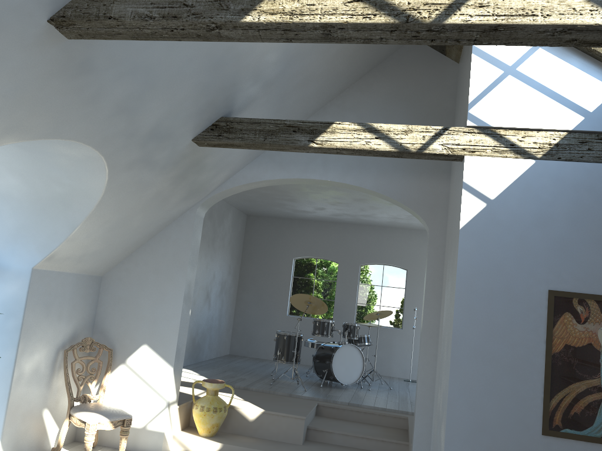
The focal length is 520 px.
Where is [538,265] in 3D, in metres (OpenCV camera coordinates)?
(1.80, 0.30, 3.95)

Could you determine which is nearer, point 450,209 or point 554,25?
point 554,25

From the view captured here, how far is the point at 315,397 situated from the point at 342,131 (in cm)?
411

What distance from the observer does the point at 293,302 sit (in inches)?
326

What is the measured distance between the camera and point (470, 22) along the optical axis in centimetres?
232

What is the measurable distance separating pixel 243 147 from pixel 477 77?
2067 mm

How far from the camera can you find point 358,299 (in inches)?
417

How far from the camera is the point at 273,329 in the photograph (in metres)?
10.7

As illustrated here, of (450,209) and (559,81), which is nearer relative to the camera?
(559,81)

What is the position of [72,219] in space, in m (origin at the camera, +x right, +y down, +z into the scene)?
(-2.07, -0.06, 4.70)

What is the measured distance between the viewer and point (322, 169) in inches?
224

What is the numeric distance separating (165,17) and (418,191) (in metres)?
3.51

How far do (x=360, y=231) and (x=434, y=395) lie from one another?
5829 mm

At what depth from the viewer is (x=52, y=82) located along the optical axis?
122 inches

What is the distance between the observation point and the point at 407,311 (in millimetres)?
10291

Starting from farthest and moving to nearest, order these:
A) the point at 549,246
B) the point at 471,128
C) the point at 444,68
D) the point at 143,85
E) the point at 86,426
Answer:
1. the point at 444,68
2. the point at 86,426
3. the point at 471,128
4. the point at 549,246
5. the point at 143,85

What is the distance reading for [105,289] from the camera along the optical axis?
5938 mm

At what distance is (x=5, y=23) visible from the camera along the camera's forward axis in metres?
2.60

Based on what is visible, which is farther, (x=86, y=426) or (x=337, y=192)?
(x=337, y=192)

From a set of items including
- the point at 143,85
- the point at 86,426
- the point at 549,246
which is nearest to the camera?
the point at 143,85

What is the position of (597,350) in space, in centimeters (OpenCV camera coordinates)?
(215, 91, 378)

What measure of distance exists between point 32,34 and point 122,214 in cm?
246

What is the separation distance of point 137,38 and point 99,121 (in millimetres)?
1055
